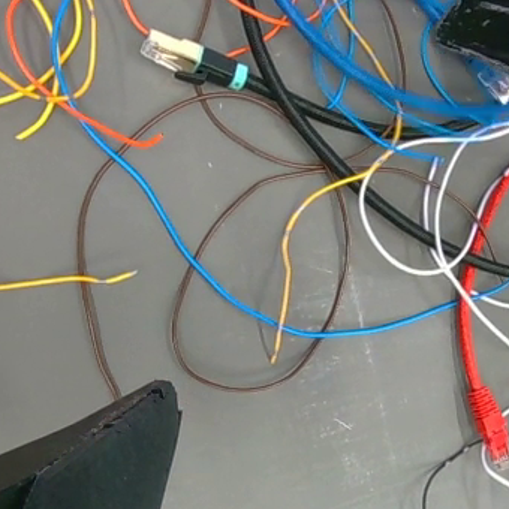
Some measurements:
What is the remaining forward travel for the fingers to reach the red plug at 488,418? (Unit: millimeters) Around 74 mm
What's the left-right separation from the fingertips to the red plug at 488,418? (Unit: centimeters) Right: 7.4 cm
